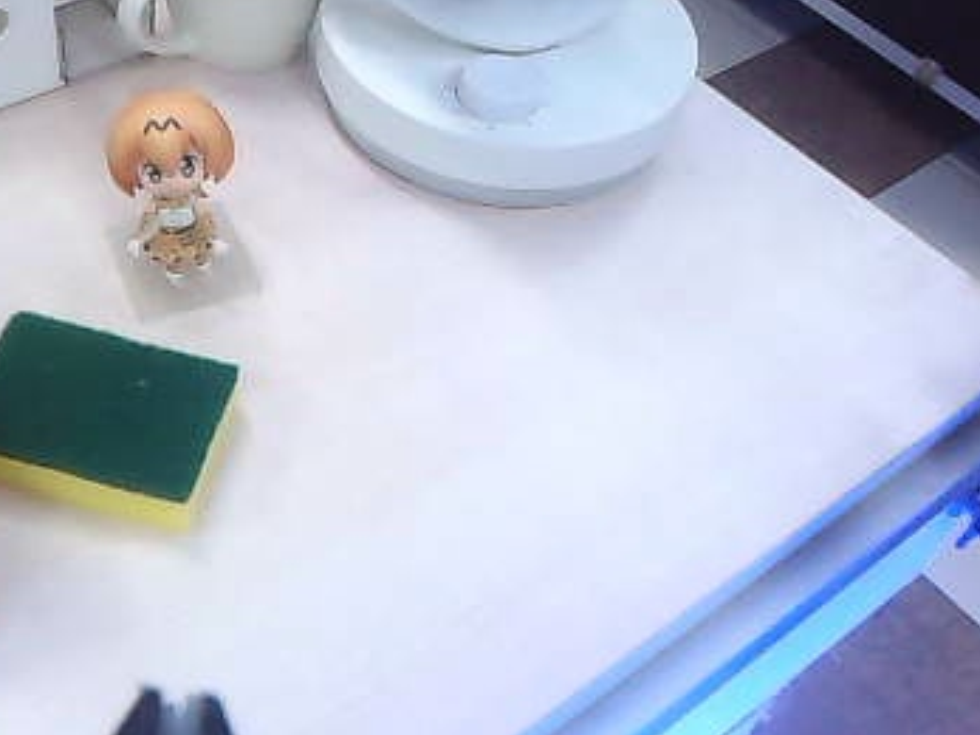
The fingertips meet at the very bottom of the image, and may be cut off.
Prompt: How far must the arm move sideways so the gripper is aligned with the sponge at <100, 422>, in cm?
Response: Roughly 7.7cm left.

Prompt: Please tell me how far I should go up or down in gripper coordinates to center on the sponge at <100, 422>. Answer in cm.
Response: Move the gripper 25.1cm down.

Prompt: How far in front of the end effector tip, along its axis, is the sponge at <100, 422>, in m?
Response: The sponge at <100, 422> is 0.346m ahead.

